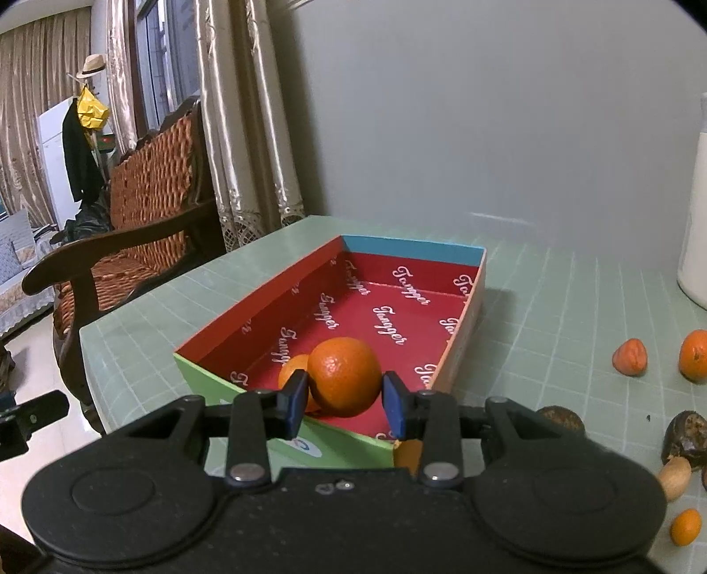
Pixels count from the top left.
**What is the direct line distance between the spot at pixel (488, 354) and the spot at pixel (379, 287), in cm?**
They're about 15.5cm apart.

**What's the camera depth reading for the spot at pixel (379, 287), in cm?**
Its depth is about 37.1cm.

**is the spot at pixel (533, 306) behind the spot at pixel (83, 305) depth-wise**
no

**Which of the two, the spot at pixel (572, 118) or the spot at pixel (378, 451), is further from the camera?**
That's the spot at pixel (572, 118).

